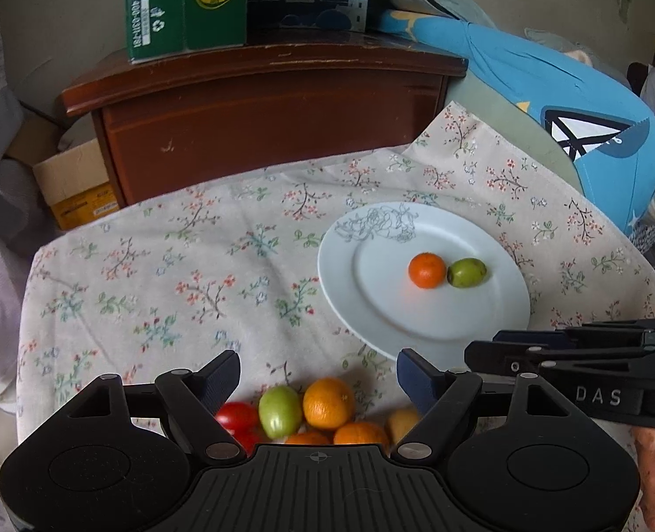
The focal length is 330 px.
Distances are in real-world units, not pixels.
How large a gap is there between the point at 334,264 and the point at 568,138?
1.006 feet

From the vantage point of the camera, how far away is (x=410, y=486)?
48 millimetres

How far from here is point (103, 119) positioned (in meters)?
0.250

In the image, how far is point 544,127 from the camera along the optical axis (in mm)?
302

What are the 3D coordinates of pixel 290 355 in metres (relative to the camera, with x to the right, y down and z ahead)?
(-0.027, 0.065, 0.232)

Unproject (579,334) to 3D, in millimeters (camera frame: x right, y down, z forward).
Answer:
(152, 40, 151)

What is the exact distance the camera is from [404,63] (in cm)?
33.8

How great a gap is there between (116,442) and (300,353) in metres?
0.186

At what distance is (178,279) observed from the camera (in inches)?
10.83

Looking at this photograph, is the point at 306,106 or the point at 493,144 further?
the point at 493,144

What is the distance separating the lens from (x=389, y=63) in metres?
0.330

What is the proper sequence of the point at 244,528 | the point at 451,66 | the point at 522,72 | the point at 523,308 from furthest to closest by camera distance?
the point at 451,66
the point at 522,72
the point at 523,308
the point at 244,528

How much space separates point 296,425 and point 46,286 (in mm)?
288

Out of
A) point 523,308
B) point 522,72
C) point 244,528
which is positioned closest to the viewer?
point 244,528

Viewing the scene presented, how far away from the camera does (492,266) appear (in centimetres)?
30.6

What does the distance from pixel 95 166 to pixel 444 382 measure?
493 mm

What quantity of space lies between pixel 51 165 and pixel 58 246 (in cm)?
15.9

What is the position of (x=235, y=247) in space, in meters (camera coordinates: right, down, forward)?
(-0.088, -0.018, 0.304)

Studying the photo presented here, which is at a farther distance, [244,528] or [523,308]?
[523,308]

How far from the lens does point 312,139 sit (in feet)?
1.265

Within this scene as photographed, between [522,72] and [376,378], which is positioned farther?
[522,72]

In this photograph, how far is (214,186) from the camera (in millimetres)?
357

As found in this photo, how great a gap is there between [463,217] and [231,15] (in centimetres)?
33.4
